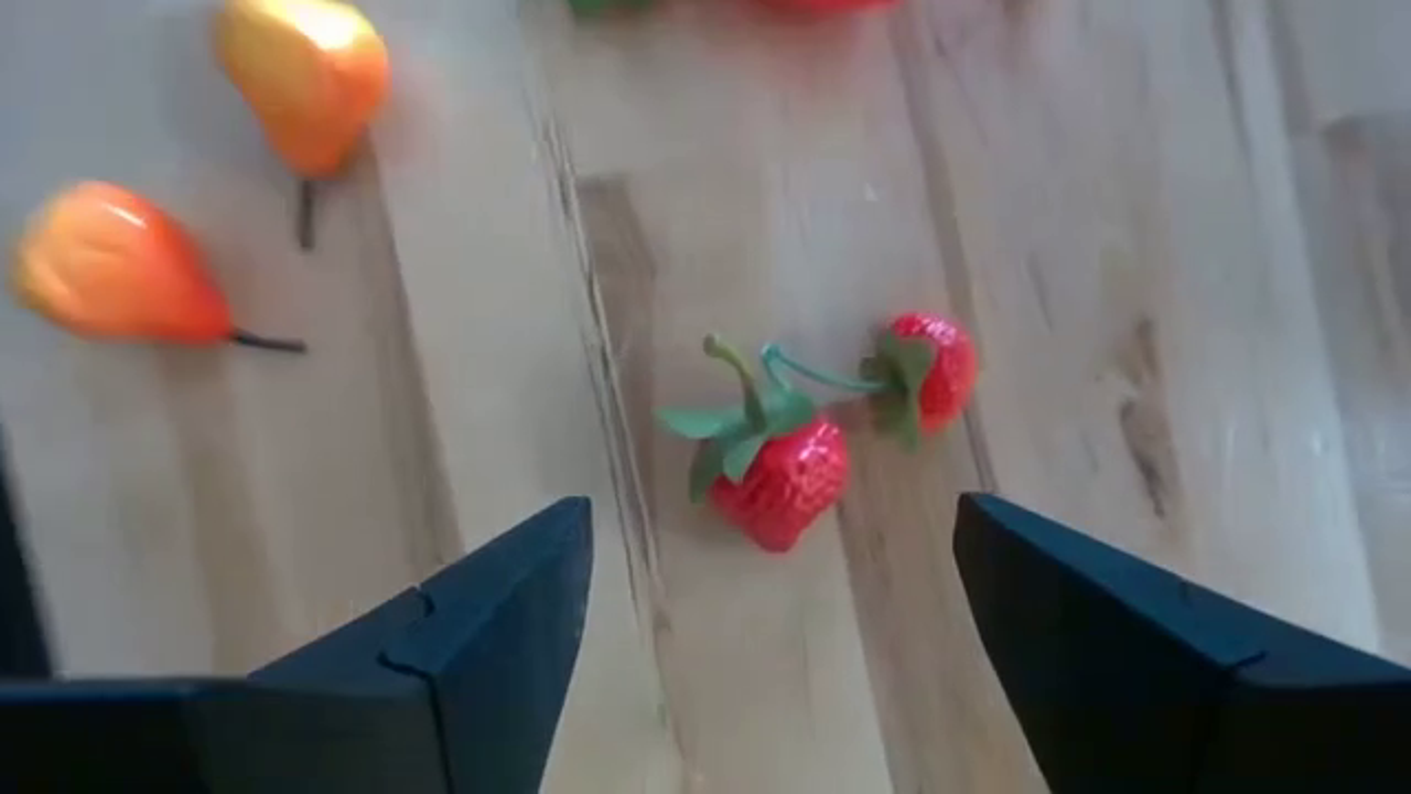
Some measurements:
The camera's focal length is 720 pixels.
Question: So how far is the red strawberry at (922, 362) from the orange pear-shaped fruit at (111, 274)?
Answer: 160 mm

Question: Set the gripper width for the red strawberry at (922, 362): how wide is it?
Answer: 22 mm

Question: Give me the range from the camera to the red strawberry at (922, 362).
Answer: 150 mm

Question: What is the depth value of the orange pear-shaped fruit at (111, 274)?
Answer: 134 mm

